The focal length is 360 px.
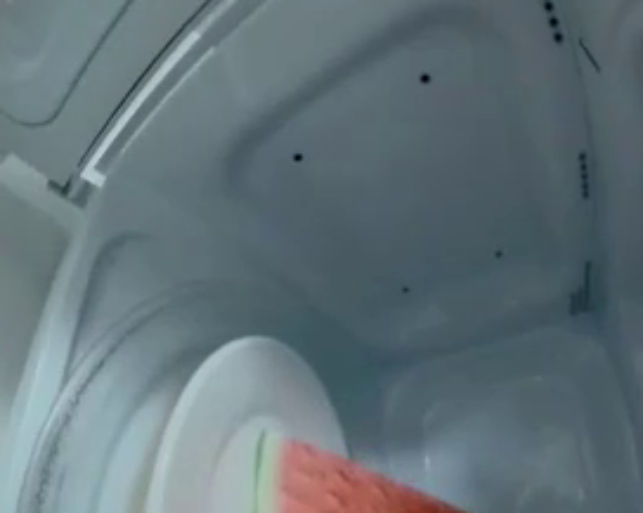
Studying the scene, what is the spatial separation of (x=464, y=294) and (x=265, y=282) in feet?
0.443

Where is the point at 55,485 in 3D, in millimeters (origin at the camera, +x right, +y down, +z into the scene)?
(-68, 57, 62)

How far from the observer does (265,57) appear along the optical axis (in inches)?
4.92

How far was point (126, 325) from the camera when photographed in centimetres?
10.9

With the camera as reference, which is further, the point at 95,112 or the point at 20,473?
the point at 95,112

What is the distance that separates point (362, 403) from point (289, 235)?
13.9cm

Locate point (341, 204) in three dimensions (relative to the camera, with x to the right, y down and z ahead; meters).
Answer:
(0.010, -0.025, 0.183)

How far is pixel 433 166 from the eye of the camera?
172 mm

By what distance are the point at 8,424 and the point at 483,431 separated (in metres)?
0.297

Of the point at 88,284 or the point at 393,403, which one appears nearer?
the point at 88,284

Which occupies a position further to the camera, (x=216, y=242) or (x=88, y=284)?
(x=216, y=242)

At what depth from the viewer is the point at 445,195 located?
0.611ft

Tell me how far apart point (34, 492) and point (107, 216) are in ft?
0.358

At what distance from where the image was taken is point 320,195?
0.177 meters

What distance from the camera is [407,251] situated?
0.216 metres

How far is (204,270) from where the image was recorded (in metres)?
0.156

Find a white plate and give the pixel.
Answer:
(206, 495)

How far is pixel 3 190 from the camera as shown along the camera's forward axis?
13.5 cm
